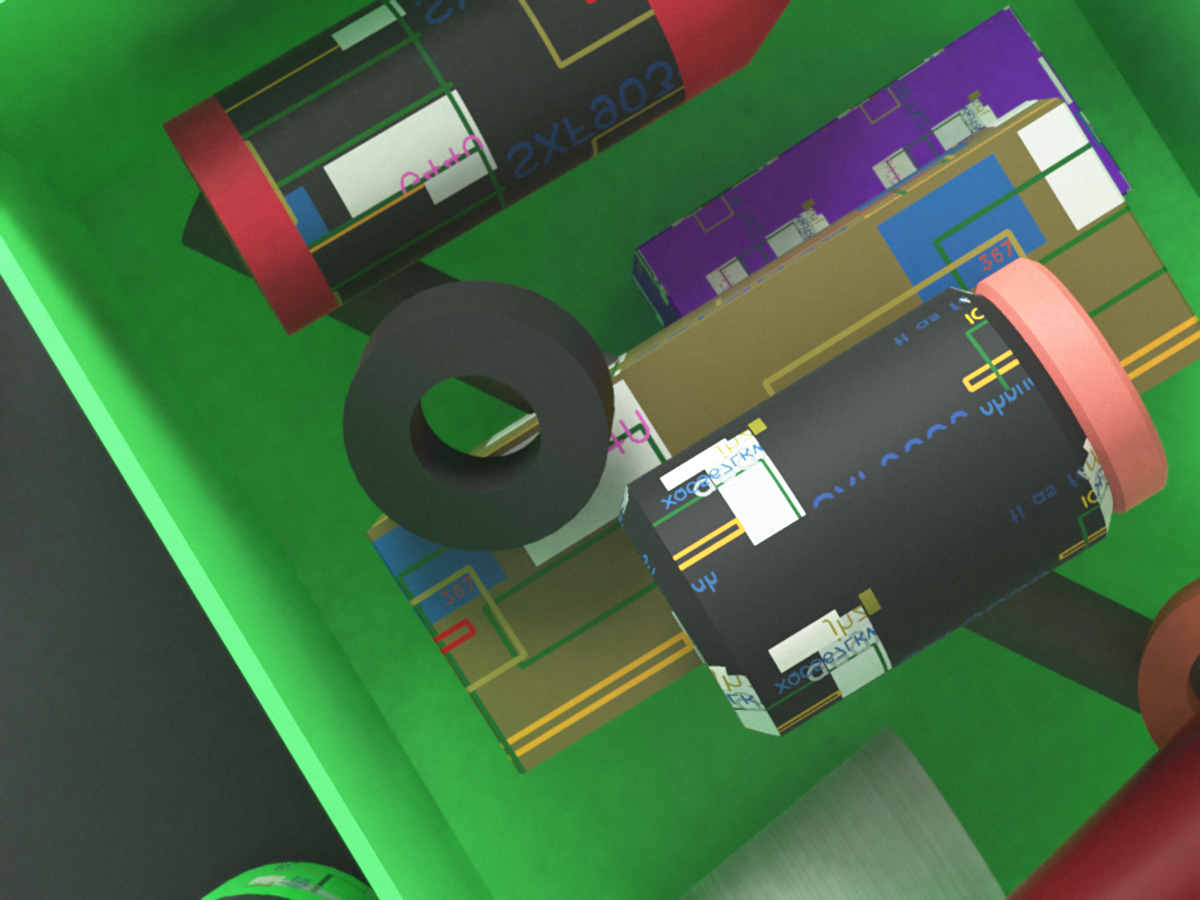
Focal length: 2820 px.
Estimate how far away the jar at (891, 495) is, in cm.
64.1
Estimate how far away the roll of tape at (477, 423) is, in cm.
70.2
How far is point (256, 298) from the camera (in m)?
0.852
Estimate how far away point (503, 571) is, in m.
0.716
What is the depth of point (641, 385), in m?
0.710
